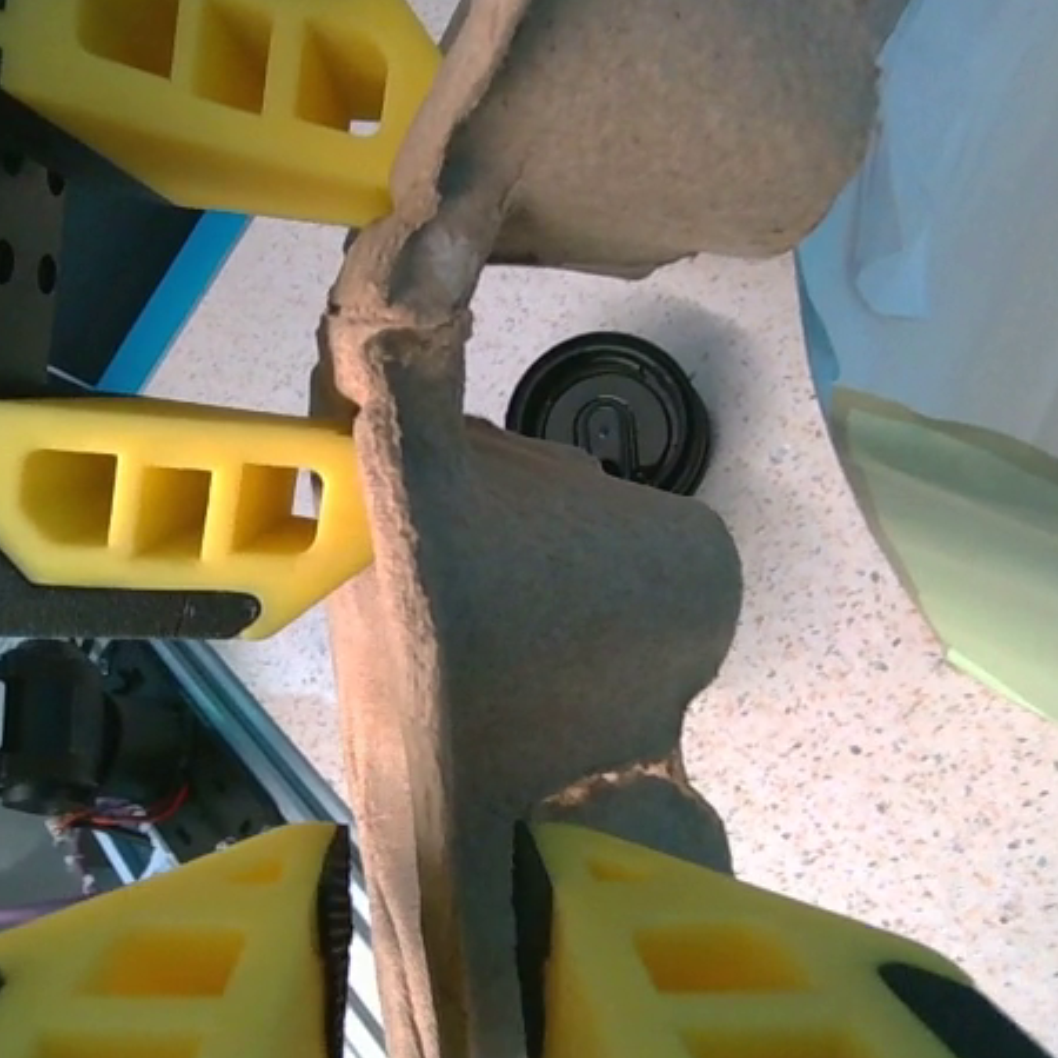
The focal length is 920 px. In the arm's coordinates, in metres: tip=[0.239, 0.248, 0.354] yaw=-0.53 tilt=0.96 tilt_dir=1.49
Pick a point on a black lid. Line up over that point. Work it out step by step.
Black lid: at (610, 396)
Spot straight below the gripper: (430, 866)
Offset right in the picture ~ -0.079 m, ignoring height (the point only appears right of the landing spot because of the viewpoint)
Offset up in the picture ~ 0.217 m
Picture right, in the arm's axes = (cos(yaw), sin(yaw)) = (cos(-0.53), sin(-0.53)) = (0.863, -0.506)
Picture up, in the arm's axes = (-sin(yaw), cos(yaw)) = (0.506, 0.863)
Move = offset right * picture right + offset up * picture up = -0.079 * (0.863, -0.506) + 0.217 * (0.506, 0.863) = (0.042, 0.227) m
Goal = tip + move = (0.239, 0.248) + (0.042, 0.227) = (0.281, 0.475) m
Distance to move = sqrt(0.042**2 + 0.227**2) = 0.231 m
Lined up before moving (within 0.02 m)? 0.231 >= 0.02, so no
